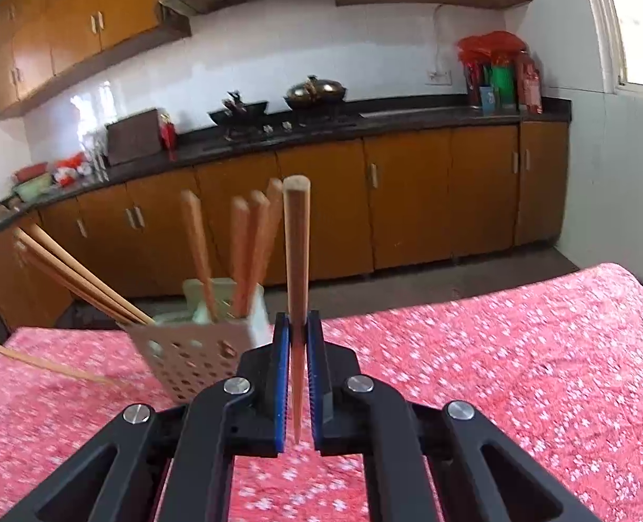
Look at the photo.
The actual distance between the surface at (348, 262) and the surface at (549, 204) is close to 1.2 m.
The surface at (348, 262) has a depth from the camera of 1.6 m.
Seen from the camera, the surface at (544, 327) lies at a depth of 0.4 m.
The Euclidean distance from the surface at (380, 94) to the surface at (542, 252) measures 1.4 m.
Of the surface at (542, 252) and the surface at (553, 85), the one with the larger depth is the surface at (542, 252).
